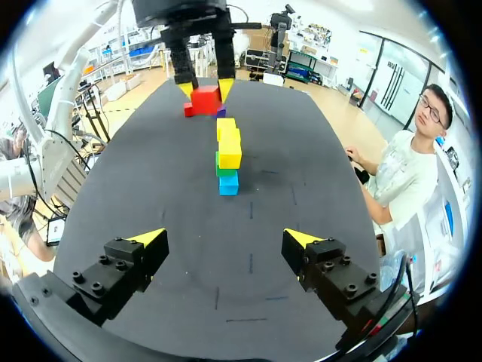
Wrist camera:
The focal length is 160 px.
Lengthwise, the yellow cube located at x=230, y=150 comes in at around 0.043 m.
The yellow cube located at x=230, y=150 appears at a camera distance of 0.216 m.
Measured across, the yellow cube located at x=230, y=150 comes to 0.030 m.
